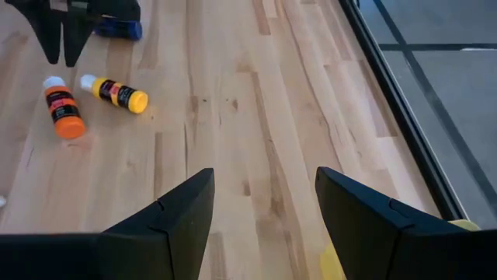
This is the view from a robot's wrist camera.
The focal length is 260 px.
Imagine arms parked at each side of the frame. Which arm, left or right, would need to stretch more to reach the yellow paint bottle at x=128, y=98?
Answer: Right.
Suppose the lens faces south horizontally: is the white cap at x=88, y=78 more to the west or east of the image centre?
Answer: East.
